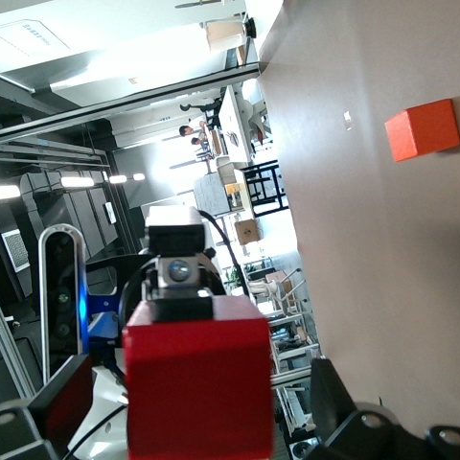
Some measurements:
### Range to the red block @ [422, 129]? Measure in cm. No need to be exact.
36

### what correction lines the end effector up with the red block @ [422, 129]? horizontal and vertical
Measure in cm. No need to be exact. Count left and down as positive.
[-20, -14]

